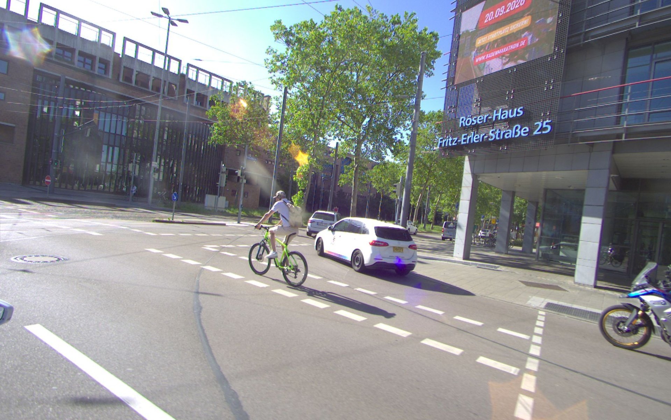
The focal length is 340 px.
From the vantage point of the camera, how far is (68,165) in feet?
114

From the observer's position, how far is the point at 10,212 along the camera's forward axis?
527 inches

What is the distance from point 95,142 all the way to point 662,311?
168 ft

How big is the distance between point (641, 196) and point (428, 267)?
1036 cm

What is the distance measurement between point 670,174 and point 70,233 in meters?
21.0

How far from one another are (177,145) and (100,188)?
1121 cm

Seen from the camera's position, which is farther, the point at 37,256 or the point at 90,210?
the point at 90,210

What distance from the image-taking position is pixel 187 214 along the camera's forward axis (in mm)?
26019

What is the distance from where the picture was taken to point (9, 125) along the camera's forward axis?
37840mm

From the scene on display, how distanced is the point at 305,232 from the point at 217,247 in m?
5.18

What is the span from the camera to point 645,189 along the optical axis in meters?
14.9

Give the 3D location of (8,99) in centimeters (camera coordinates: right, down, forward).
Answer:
(-3576, -1250, 3757)

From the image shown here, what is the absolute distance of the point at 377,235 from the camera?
9586 millimetres

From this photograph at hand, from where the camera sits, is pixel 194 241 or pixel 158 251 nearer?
pixel 158 251

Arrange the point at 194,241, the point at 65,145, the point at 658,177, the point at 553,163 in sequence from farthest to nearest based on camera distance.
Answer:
the point at 65,145
the point at 658,177
the point at 553,163
the point at 194,241

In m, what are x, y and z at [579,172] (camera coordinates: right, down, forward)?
(8.83, -1.64, 12.55)

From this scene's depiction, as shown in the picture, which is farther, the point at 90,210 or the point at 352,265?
the point at 90,210

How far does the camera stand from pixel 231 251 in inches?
414

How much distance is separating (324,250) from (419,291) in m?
4.26

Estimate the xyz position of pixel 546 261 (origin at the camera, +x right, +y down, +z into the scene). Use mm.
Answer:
(10691, 2060, 17568)

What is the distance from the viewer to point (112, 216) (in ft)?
55.2

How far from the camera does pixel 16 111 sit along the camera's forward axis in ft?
125

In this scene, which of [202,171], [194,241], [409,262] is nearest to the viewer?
[409,262]
